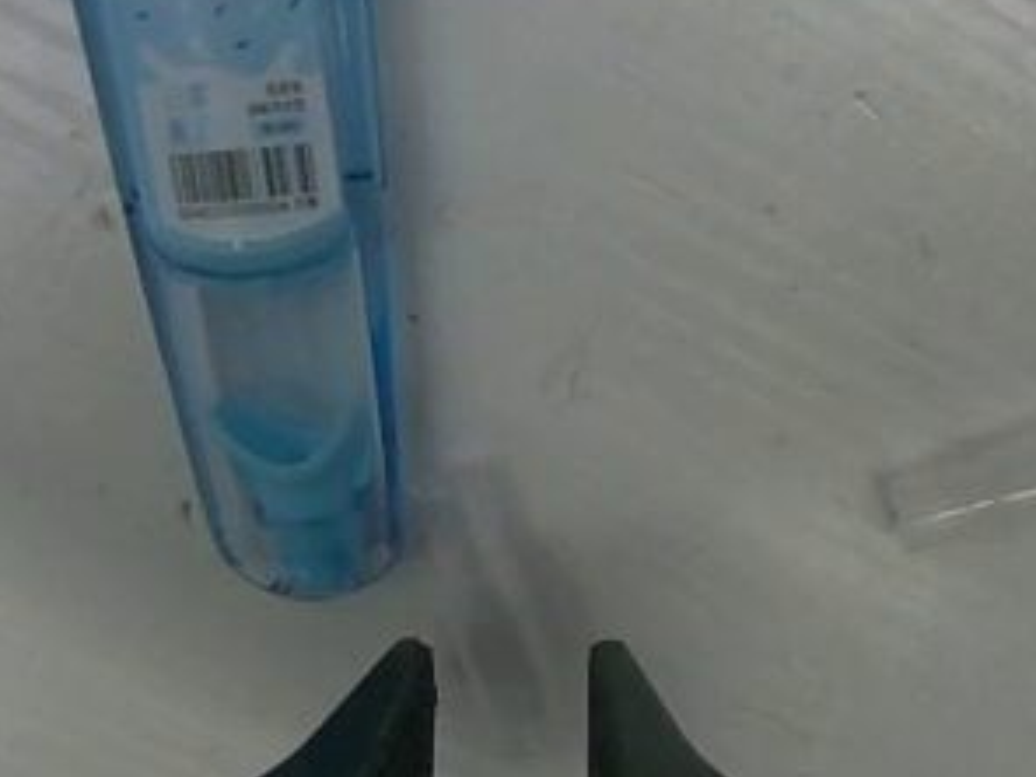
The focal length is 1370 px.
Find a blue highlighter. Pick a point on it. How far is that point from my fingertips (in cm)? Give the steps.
Where the fingertips would meet: at (492, 747), depth ≈ 14.8 cm
Blue highlighter: at (229, 131), depth ≈ 12.0 cm
Ahead = object depth - fingertip depth = 12.0 - 14.8 = -2.8 cm
Right of the fingertips ≈ -2.2 cm
Down from the fingertips ≈ -5.9 cm
Distance = √(ahead² + right² + down²) = √((-2.8)² + (-2.2)² + (-5.9)²) = 6.9 cm
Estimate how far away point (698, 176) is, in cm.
13.5
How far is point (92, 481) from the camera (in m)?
0.150
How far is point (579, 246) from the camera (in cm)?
13.8
